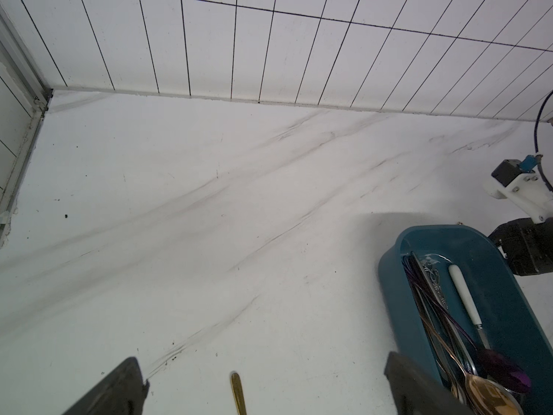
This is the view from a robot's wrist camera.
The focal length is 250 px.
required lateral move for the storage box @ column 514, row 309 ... right
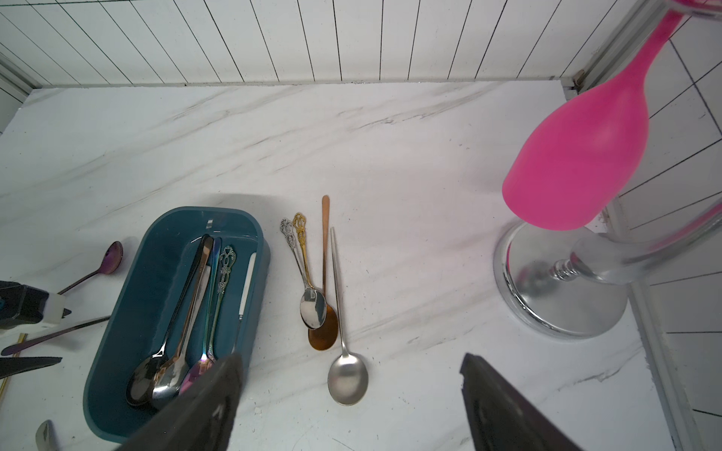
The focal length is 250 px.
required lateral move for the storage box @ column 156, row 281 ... left
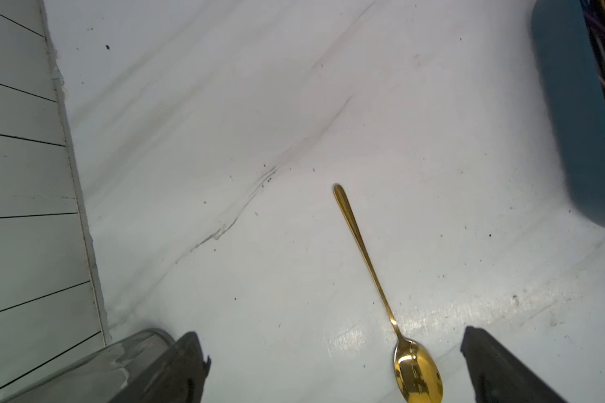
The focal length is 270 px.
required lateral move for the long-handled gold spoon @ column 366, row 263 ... right
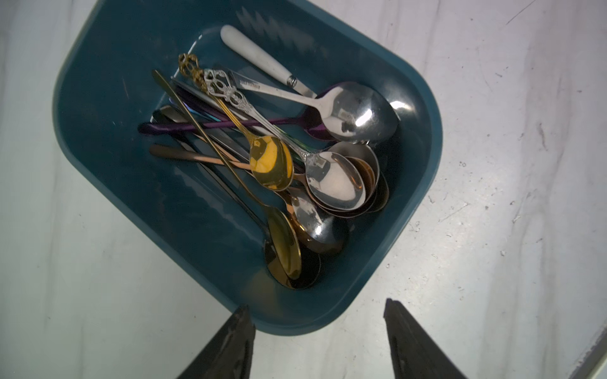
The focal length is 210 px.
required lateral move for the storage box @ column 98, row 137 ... left
